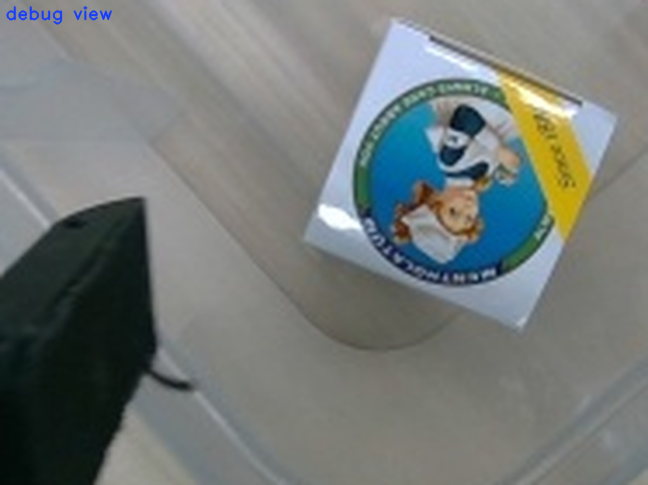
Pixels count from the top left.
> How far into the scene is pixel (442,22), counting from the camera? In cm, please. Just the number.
20.2
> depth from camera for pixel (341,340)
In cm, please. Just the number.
23.0
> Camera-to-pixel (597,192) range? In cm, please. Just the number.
21.6
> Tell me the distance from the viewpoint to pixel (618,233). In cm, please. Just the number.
22.0
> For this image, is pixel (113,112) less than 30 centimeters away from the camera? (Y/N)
Y
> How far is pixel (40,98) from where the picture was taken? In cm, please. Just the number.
20.6
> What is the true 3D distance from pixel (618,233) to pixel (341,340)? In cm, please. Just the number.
8.8
